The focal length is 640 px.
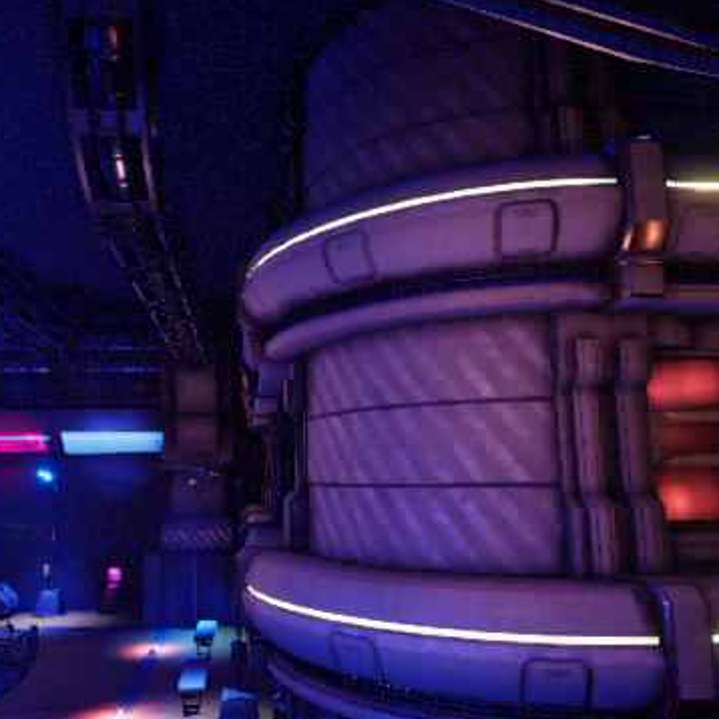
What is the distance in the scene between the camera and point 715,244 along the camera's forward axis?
757cm

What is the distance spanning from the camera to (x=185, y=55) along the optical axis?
34.4 ft

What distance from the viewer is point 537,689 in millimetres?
6442

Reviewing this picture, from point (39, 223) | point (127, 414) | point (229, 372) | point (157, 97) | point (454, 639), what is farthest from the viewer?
point (127, 414)

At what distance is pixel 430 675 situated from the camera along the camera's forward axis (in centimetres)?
668

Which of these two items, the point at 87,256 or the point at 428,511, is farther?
the point at 87,256

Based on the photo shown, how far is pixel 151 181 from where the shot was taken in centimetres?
962

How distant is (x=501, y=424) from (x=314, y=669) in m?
3.90

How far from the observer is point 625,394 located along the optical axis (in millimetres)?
7733

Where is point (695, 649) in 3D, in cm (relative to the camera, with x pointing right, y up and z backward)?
(315, -277, -638)

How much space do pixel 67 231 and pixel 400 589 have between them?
48.7 feet

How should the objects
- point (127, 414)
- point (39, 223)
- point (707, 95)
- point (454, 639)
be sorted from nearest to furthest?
point (454, 639)
point (707, 95)
point (39, 223)
point (127, 414)

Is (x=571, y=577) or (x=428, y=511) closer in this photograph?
(x=571, y=577)

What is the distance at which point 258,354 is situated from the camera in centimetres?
1025

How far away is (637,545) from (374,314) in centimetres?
388

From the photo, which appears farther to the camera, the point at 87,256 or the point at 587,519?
the point at 87,256

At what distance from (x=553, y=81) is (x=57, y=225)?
13750mm

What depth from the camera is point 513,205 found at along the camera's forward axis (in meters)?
7.19

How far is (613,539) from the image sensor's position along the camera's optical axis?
7241 mm

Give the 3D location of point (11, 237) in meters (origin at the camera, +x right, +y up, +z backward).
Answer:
(-10.07, 3.48, -17.64)

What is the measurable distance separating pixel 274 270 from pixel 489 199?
3.06 metres

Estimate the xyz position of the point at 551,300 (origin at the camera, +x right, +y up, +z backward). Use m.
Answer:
(2.07, 0.64, -7.38)

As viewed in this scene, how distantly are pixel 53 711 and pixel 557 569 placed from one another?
46.6 ft
